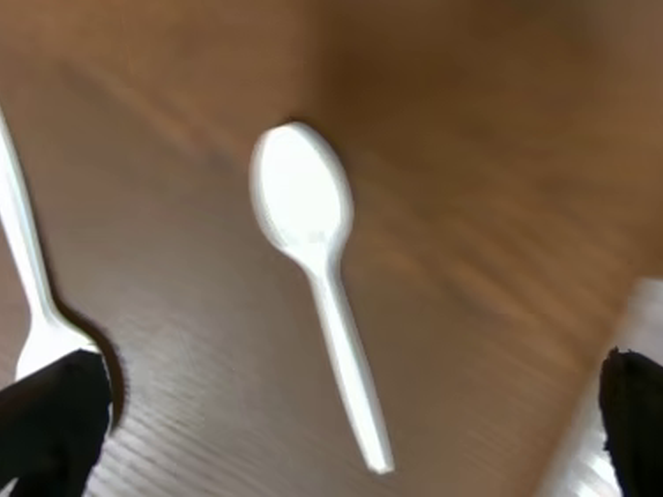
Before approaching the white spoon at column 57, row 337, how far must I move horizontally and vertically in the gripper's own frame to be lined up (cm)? Aligning the claw with the white spoon at column 57, row 337 in the tool frame takes 13.0 cm to the left and 10.2 cm down.
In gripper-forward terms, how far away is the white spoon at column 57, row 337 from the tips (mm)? Around 126 mm forward.
